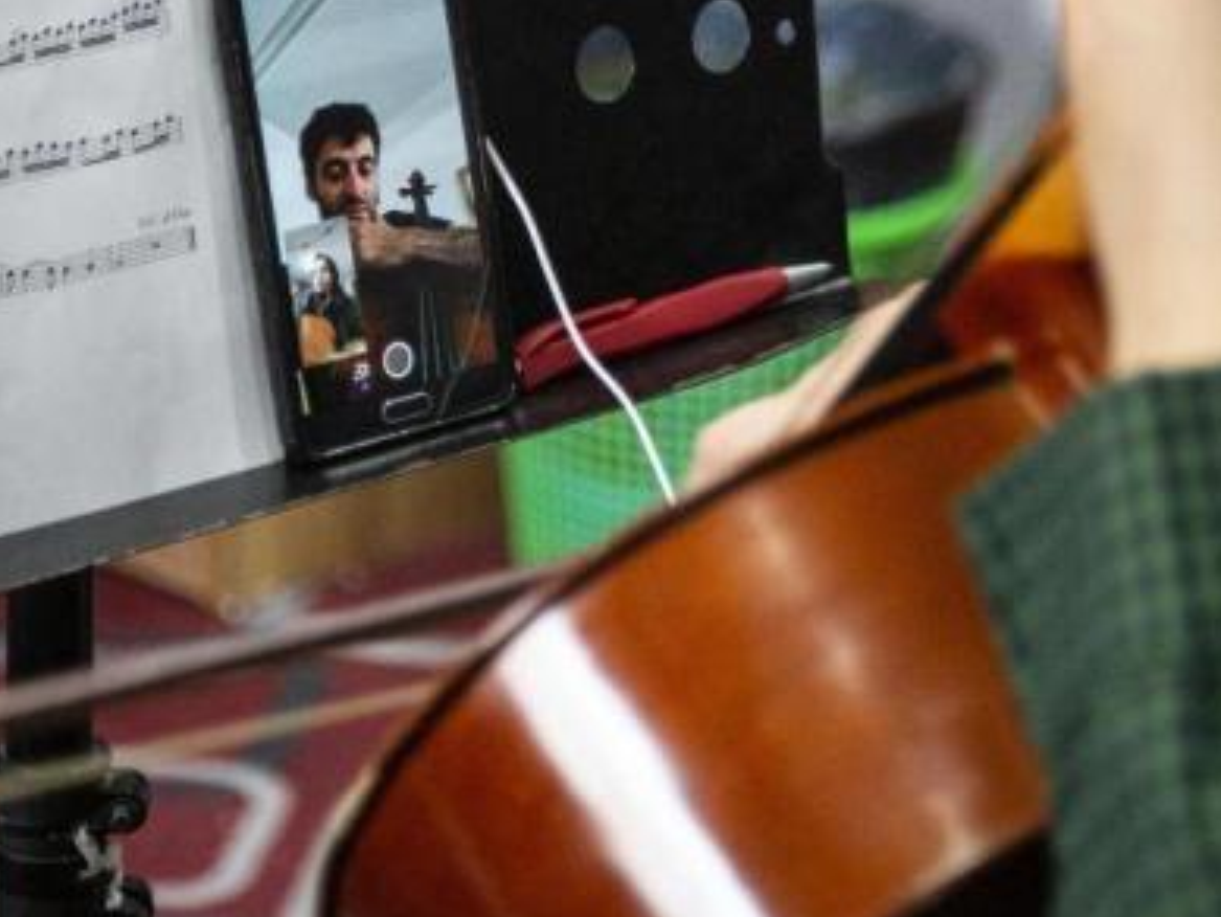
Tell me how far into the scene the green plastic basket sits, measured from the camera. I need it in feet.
7.9 feet
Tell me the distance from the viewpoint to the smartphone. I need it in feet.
4.9 feet
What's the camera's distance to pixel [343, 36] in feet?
4.8 feet
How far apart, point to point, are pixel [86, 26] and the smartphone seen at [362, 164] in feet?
0.3 feet
